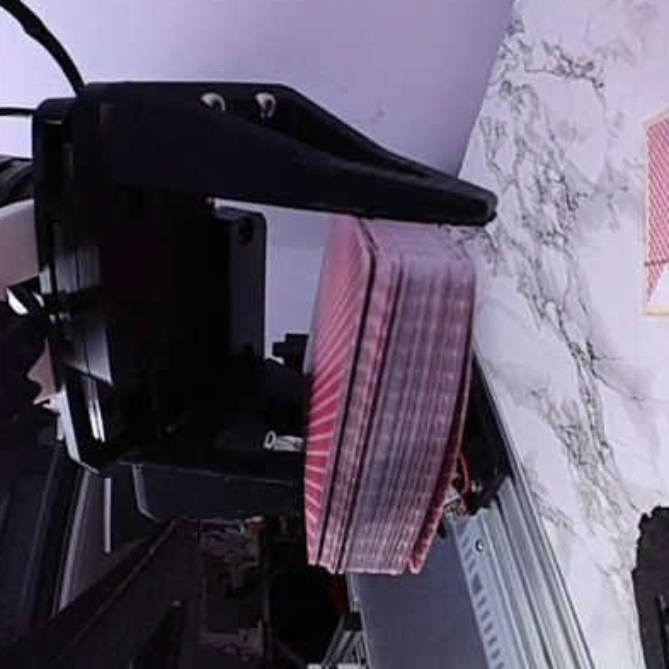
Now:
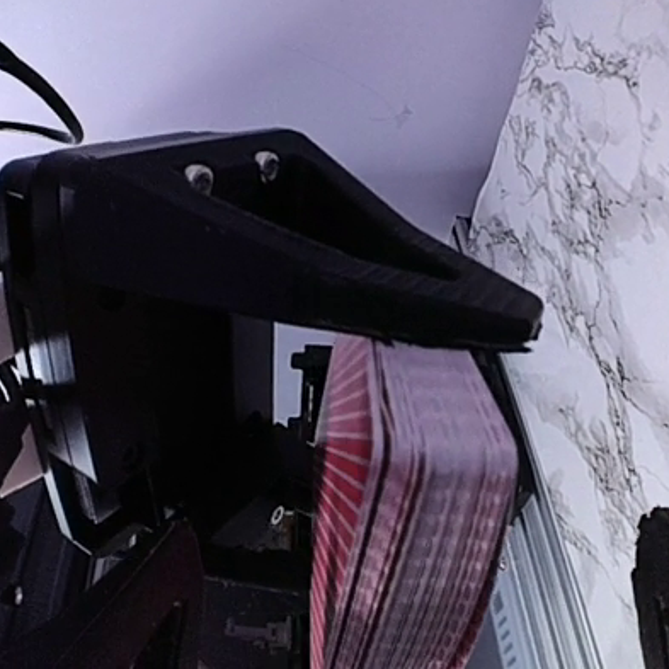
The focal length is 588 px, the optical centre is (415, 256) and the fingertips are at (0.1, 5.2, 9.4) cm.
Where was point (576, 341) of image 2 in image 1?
[547, 326]
